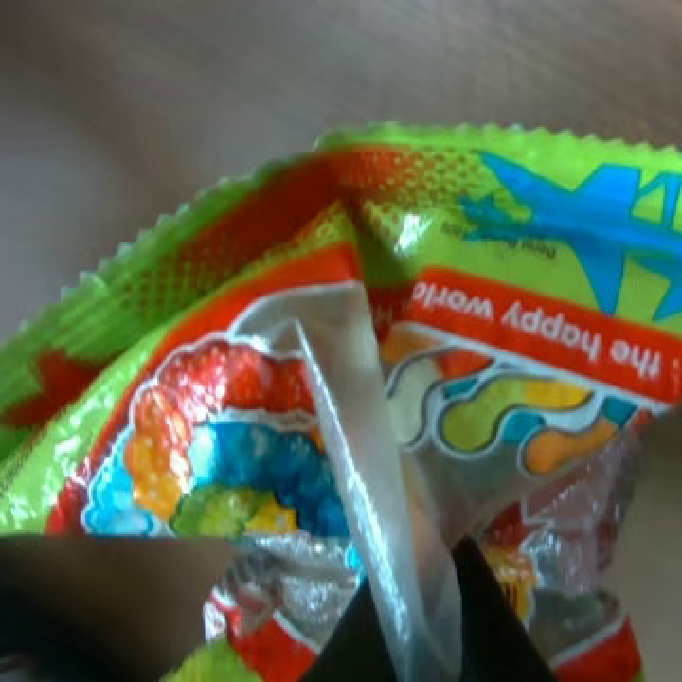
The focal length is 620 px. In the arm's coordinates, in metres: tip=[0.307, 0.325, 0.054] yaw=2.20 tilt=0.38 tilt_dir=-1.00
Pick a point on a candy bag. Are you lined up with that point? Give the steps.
Candy bag: at (156, 413)
Where the gripper would land: (538, 378)
Error right in the image ≈ -0.040 m
Error up in the image ≈ 0.023 m, ignoring height (the point only appears below the landing spot because of the viewpoint)
Image right, in the arm's axes = (cos(yaw), sin(yaw)) = (cos(2.20), sin(2.20)) = (-0.589, 0.808)
Image up, in the arm's axes = (-sin(yaw), cos(yaw)) = (-0.808, -0.589)
Move = error right × image right + error up × image up = -0.040 × (-0.589, 0.808) + 0.023 × (-0.808, -0.589) = (0.005, -0.046) m
New position = tip + move = (0.307, 0.325) + (0.005, -0.046) = (0.312, 0.279) m
Distance to move = √(0.005² + (-0.046)²) = 0.046 m
Lined up (within 0.02 m)? 0.046 ≥ 0.02, so no
